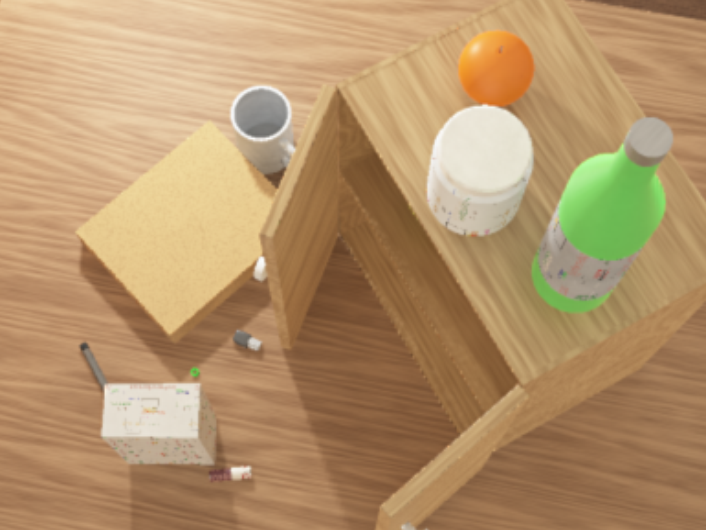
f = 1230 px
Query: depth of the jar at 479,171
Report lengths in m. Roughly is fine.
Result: Approx. 1.0 m.
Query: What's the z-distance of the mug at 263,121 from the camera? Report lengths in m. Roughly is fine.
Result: Approx. 1.6 m.
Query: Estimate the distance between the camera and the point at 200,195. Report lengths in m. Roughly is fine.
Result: Approx. 1.6 m.
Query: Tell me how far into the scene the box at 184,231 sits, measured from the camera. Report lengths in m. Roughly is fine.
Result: Approx. 1.5 m.
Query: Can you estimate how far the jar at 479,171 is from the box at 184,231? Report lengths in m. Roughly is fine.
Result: Approx. 0.6 m.
